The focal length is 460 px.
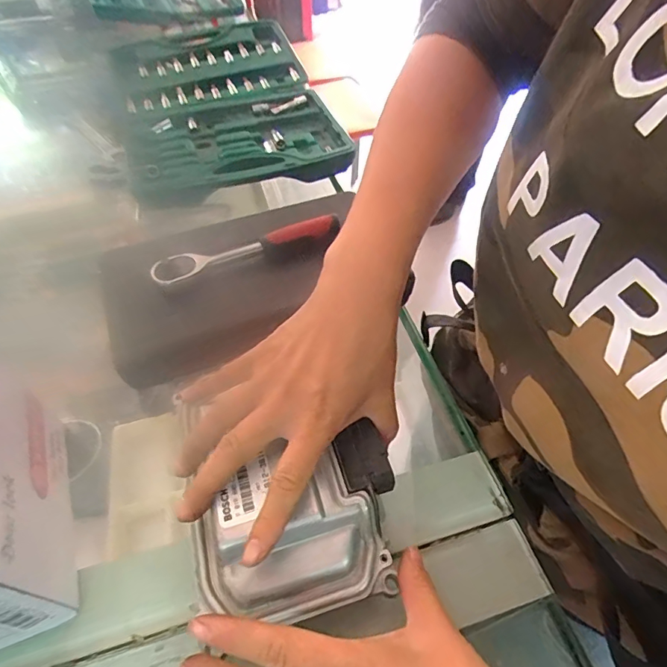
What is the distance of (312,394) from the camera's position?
0.247 metres

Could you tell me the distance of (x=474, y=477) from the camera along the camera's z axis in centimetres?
30.7

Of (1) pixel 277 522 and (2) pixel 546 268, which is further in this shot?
(1) pixel 277 522

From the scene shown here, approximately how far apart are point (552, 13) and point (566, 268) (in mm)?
146

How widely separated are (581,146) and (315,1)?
2651 mm

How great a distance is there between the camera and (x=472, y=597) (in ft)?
0.868

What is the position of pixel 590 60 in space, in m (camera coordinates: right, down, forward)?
(0.100, -0.106, 0.178)

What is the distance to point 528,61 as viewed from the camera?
277 millimetres

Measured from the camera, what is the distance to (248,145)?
0.508 meters

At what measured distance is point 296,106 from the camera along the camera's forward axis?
569 millimetres

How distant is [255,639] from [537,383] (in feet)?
0.567

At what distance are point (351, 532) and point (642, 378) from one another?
0.543ft

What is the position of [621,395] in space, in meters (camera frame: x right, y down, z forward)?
(0.100, 0.022, 0.159)

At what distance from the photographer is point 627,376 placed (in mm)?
156

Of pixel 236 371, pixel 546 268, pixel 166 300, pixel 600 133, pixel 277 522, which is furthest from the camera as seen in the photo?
pixel 166 300

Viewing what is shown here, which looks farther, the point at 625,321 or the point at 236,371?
the point at 236,371

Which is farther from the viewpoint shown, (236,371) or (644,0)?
(236,371)

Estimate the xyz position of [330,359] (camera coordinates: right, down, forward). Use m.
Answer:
(-0.002, 0.014, 0.248)

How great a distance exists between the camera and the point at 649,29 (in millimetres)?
151

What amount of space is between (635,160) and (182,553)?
11.71 inches

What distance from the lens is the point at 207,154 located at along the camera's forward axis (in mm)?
500

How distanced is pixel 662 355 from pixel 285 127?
50.6 cm

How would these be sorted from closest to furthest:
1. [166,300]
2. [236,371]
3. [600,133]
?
[600,133] → [236,371] → [166,300]
